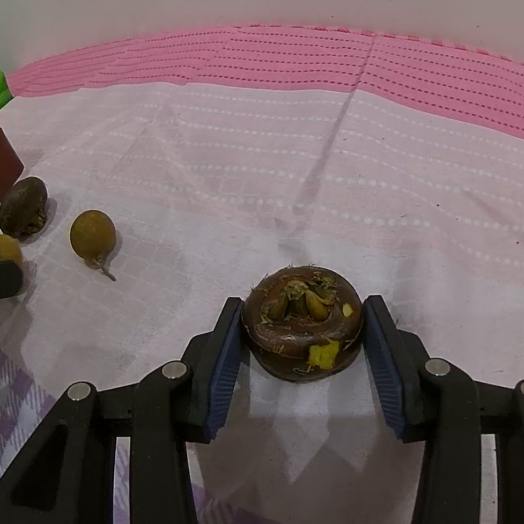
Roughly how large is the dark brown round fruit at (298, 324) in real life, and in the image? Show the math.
Physical span ≈ 4.0 cm
Endpoints: (243, 327), (362, 321)
Apparent span = √((362 - 243)² + (327 - 321)²) = 119 px
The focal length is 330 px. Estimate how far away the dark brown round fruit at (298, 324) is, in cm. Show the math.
Depth = focal length · physical span / apparent span = 330 · 4.0 / 119 = 11.1 cm
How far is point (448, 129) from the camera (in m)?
0.213
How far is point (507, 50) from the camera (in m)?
0.287
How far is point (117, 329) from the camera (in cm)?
12.5
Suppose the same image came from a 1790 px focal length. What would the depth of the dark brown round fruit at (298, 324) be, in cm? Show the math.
Depth = focal length · physical span / apparent span = 1790 · 4.0 / 119 = 60.2 cm
